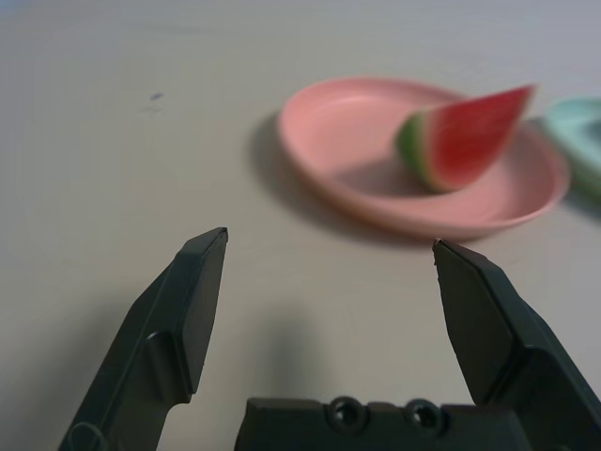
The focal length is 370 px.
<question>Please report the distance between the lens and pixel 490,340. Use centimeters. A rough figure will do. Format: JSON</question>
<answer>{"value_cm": 9}</answer>
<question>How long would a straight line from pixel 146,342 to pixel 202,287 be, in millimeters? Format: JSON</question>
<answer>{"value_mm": 23}</answer>
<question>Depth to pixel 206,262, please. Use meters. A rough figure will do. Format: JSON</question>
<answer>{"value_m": 0.10}</answer>
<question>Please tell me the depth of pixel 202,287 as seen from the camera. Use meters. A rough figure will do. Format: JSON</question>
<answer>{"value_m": 0.09}</answer>
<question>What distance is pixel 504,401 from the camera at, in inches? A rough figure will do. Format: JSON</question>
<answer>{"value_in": 3}</answer>
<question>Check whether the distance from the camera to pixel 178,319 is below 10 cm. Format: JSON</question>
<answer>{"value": true}</answer>
